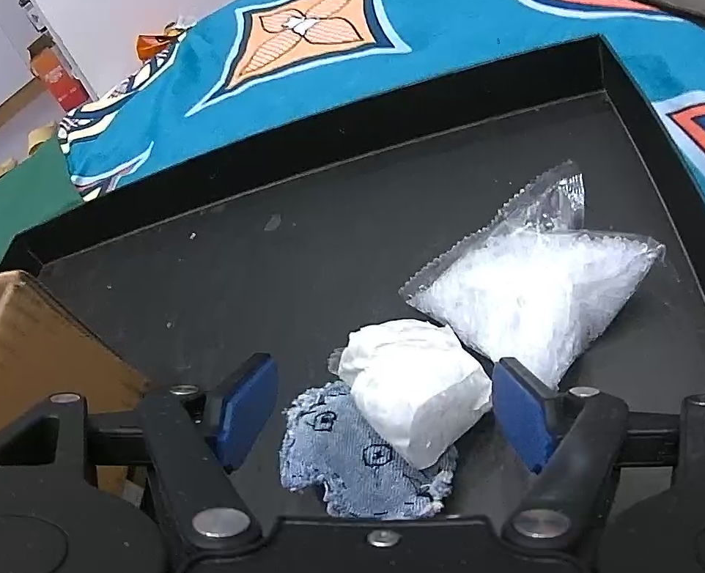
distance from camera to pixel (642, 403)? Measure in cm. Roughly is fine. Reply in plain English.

Approximately 17 cm.

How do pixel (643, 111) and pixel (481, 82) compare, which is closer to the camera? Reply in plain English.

Pixel (643, 111) is nearer.

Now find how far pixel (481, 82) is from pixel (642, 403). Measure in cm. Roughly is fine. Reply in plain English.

Around 17 cm.

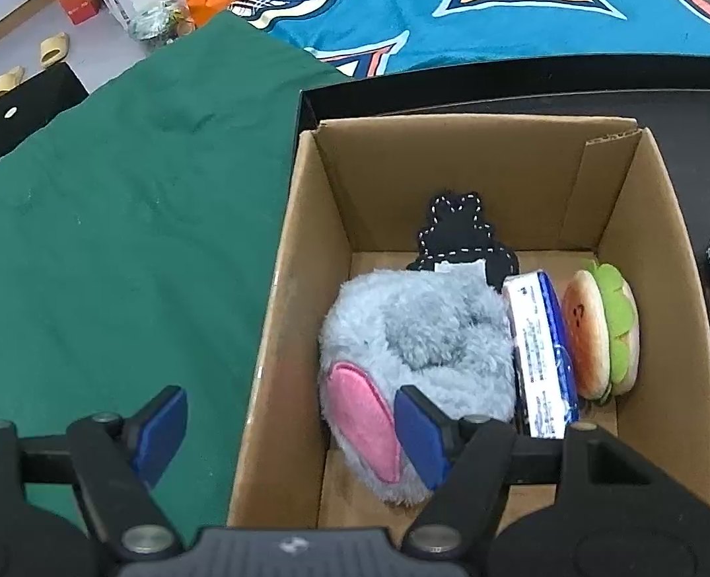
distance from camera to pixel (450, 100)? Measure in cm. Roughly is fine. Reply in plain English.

Approximately 34 cm.

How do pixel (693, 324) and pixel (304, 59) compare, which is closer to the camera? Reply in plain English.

Pixel (693, 324) is nearer.

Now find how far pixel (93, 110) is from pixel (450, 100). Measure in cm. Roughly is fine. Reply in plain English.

Around 35 cm.

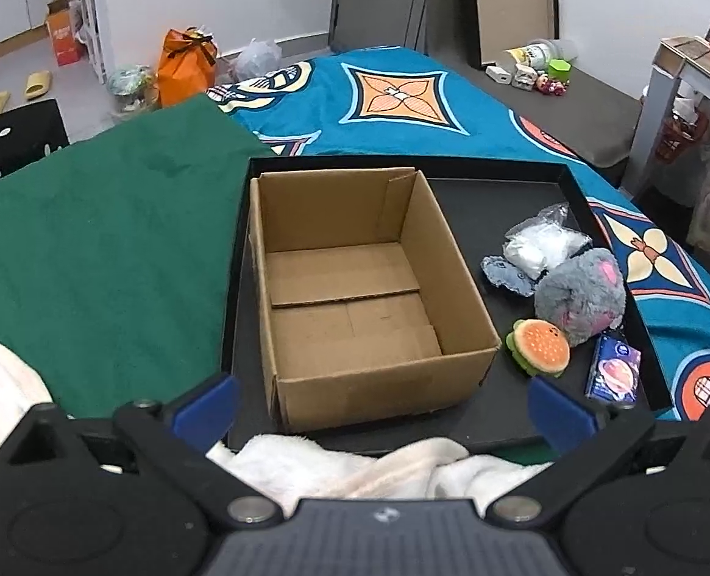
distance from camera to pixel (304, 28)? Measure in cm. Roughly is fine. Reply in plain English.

Approximately 166 cm.

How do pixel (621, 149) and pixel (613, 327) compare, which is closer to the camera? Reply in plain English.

Pixel (613, 327) is nearer.

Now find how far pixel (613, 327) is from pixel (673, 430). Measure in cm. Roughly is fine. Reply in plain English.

Around 41 cm.

